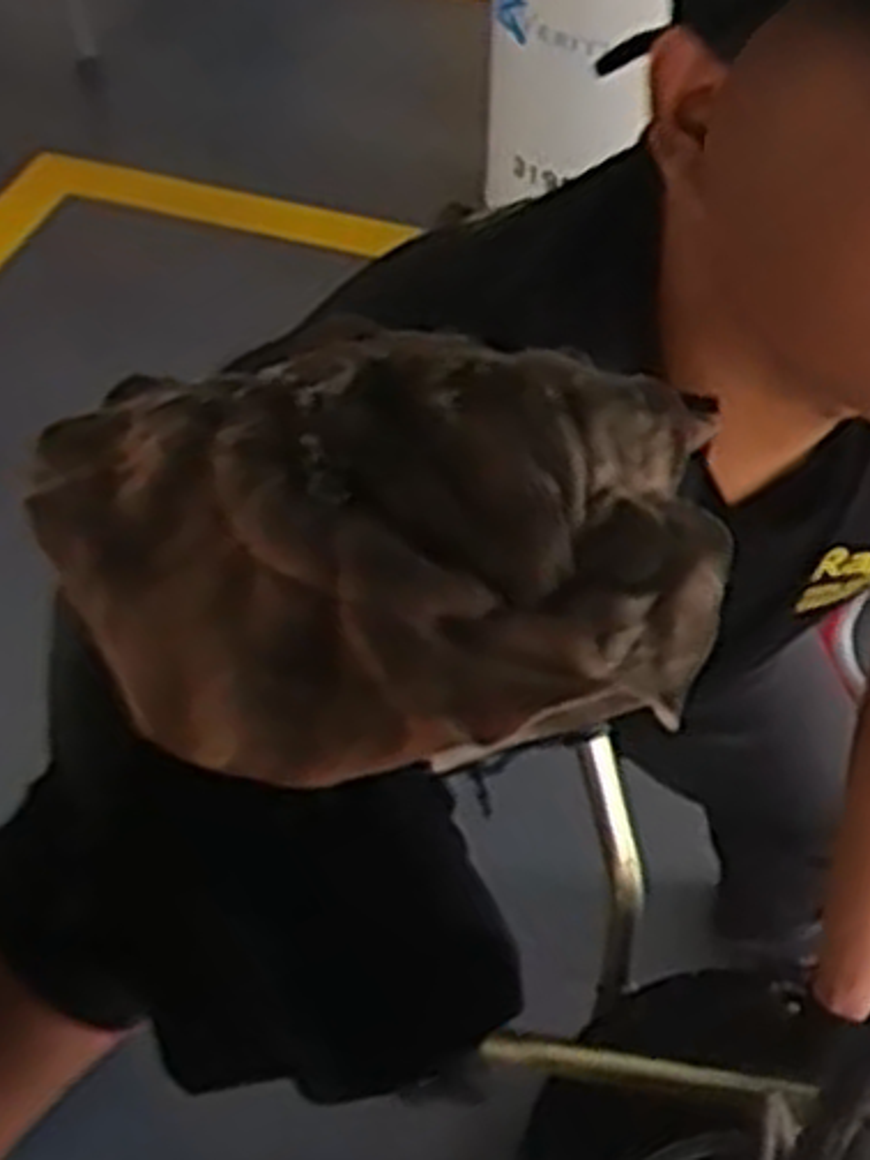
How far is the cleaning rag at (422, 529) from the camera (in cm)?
38.2
